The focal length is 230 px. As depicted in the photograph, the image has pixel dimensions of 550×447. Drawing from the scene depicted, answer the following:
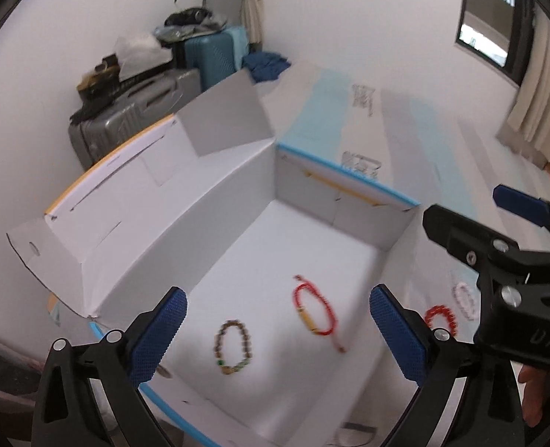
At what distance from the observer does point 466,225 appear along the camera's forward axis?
0.242 feet

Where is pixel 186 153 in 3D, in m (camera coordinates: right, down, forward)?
(-0.193, -0.154, 0.457)

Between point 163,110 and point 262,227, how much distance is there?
1.678ft

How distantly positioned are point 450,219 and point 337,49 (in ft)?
3.845

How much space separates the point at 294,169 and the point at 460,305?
383 millimetres

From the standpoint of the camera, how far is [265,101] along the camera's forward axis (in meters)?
0.736

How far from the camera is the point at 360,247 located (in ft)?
1.170

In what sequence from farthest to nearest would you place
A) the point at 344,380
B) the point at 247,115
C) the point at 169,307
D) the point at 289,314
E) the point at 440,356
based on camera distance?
the point at 247,115, the point at 289,314, the point at 344,380, the point at 169,307, the point at 440,356

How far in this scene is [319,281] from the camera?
32.1 cm

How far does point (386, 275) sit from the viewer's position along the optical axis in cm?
28.8

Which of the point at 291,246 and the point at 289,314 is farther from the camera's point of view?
the point at 291,246

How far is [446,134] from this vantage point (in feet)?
2.358

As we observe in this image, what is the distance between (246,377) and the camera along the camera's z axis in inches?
9.23

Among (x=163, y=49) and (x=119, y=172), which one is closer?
(x=119, y=172)

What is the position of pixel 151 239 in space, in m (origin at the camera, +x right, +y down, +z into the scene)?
(-0.130, 0.016, 0.215)

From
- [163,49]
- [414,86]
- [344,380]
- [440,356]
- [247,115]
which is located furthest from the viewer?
[414,86]

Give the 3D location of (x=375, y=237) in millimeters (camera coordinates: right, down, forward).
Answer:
(162, 23, 344)

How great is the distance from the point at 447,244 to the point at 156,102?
734 millimetres

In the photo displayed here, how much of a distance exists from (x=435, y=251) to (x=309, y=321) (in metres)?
0.292

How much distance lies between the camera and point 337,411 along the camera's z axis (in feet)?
0.467

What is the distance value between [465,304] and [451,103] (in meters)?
1.120

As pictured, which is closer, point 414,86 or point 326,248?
point 326,248

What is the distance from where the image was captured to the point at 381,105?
0.789 m
